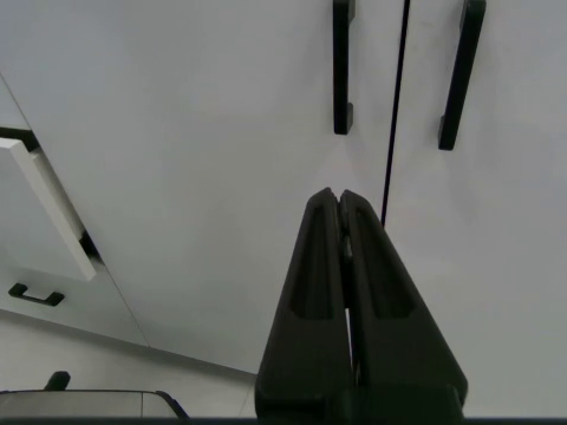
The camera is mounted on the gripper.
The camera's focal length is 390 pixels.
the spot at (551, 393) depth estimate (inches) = 15.9
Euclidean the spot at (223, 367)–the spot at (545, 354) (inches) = 22.4
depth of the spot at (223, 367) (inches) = 29.8
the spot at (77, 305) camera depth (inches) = 27.2
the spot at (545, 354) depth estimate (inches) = 14.6
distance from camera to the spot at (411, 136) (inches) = 10.9
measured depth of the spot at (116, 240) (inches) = 20.3
